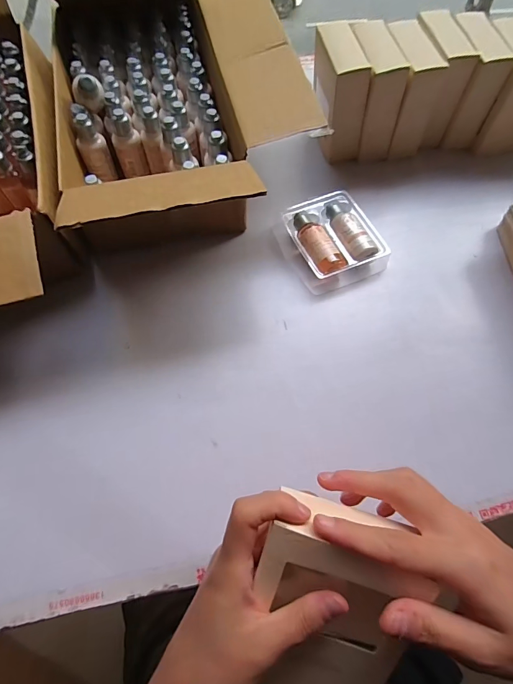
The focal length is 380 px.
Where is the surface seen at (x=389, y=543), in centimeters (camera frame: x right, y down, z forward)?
(6.7, 10.1, 18.8)

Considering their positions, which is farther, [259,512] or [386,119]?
[386,119]

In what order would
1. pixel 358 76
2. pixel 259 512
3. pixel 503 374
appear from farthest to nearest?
pixel 358 76 > pixel 503 374 > pixel 259 512

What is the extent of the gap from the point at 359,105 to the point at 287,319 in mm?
249

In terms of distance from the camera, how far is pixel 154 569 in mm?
280

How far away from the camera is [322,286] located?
0.391 meters

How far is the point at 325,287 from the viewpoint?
390mm

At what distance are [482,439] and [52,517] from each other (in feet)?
1.170

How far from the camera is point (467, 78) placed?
0.402m

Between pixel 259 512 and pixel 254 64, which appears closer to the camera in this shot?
pixel 259 512

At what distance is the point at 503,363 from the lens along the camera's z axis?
1.120 ft

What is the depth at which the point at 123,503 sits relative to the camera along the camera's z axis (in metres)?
0.301

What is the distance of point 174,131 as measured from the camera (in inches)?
14.83

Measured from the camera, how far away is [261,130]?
1.096 ft

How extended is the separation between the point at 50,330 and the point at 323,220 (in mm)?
297

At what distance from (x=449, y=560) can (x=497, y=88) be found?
47.6 centimetres

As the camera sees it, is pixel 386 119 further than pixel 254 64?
Yes

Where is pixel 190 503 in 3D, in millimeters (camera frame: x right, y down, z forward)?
(-53, 129, 301)

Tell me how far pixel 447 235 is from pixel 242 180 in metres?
0.266

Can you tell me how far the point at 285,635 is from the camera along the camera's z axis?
0.644ft

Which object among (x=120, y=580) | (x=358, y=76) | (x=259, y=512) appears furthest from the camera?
(x=358, y=76)

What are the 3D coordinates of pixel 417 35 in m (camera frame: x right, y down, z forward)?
(0.172, -0.328, 0.402)

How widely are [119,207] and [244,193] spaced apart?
90mm
